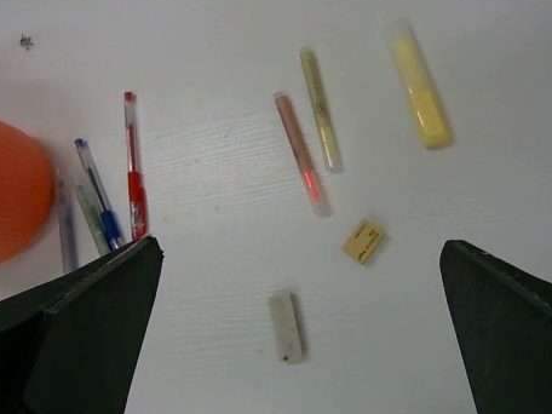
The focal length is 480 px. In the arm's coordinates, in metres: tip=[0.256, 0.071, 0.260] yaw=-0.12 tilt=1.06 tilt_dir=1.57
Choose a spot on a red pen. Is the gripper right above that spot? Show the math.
Red pen: at (133, 167)
Going straight down, the gripper lands at: (370, 266)
Offset right in the image ≈ -0.222 m
Offset up in the image ≈ 0.096 m
Image right, in the arm's axes = (cos(yaw), sin(yaw)) = (cos(-0.12), sin(-0.12)) = (0.993, -0.120)
Image up, in the arm's axes = (-sin(yaw), cos(yaw)) = (0.120, 0.993)
Move = offset right × image right + offset up × image up = -0.222 × (0.993, -0.120) + 0.096 × (0.120, 0.993) = (-0.209, 0.122) m
Target = tip + move = (0.256, 0.071) + (-0.209, 0.122) = (0.047, 0.193) m
Distance to move = √((-0.209)² + 0.122²) = 0.242 m
Lined up (within 0.02 m)? 0.242 ≥ 0.02, so no
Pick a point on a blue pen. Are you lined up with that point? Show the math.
Blue pen: at (97, 191)
Going straight down, the gripper lands at: (370, 266)
Offset right in the image ≈ -0.261 m
Offset up in the image ≈ 0.074 m
Image right, in the arm's axes = (cos(yaw), sin(yaw)) = (cos(-0.12), sin(-0.12)) = (0.993, -0.120)
Image up, in the arm's axes = (-sin(yaw), cos(yaw)) = (0.120, 0.993)
Move = offset right × image right + offset up × image up = -0.261 × (0.993, -0.120) + 0.074 × (0.120, 0.993) = (-0.250, 0.105) m
Target = tip + move = (0.256, 0.071) + (-0.250, 0.105) = (0.006, 0.176) m
Distance to move = √((-0.250)² + 0.105²) = 0.271 m
Lined up (within 0.02 m)? 0.271 ≥ 0.02, so no
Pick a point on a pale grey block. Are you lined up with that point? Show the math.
Pale grey block: at (287, 326)
Going straight down, the gripper lands at: (370, 266)
Offset right in the image ≈ -0.068 m
Offset up in the image ≈ -0.048 m
Image right, in the arm's axes = (cos(yaw), sin(yaw)) = (cos(-0.12), sin(-0.12)) = (0.993, -0.120)
Image up, in the arm's axes = (-sin(yaw), cos(yaw)) = (0.120, 0.993)
Move = offset right × image right + offset up × image up = -0.068 × (0.993, -0.120) + (-0.048) × (0.120, 0.993) = (-0.073, -0.040) m
Target = tip + move = (0.256, 0.071) + (-0.073, -0.040) = (0.183, 0.031) m
Distance to move = √((-0.073)² + (-0.040)²) = 0.083 m
Lined up (within 0.02 m)? 0.083 ≥ 0.02, so no
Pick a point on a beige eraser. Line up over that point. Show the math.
Beige eraser: at (362, 240)
Going straight down, the gripper lands at: (370, 266)
Offset right in the image ≈ -0.004 m
Offset up in the image ≈ 0.021 m
Image right, in the arm's axes = (cos(yaw), sin(yaw)) = (cos(-0.12), sin(-0.12)) = (0.993, -0.120)
Image up, in the arm's axes = (-sin(yaw), cos(yaw)) = (0.120, 0.993)
Move = offset right × image right + offset up × image up = -0.004 × (0.993, -0.120) + 0.021 × (0.120, 0.993) = (-0.001, 0.021) m
Target = tip + move = (0.256, 0.071) + (-0.001, 0.021) = (0.255, 0.092) m
Distance to move = √((-0.001)² + 0.021²) = 0.021 m
Lined up already (within 0.02 m)? 0.021 ≥ 0.02, so no
